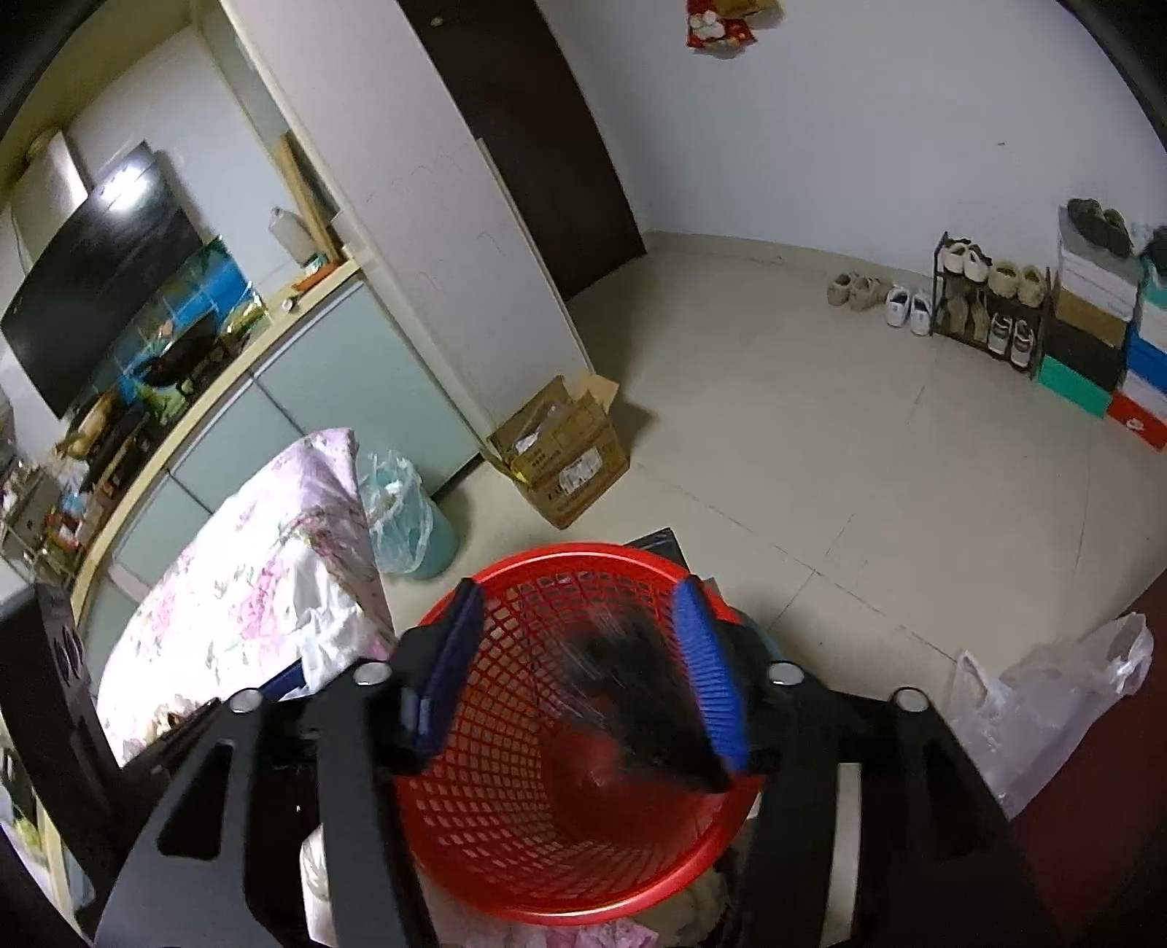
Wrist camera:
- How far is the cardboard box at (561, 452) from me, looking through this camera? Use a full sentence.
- The distance between the lens and the cardboard box at (561, 452) is 105.1 centimeters.
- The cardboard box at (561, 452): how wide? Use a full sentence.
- The real-world width of the cardboard box at (561, 452) is close to 31.4 centimeters.
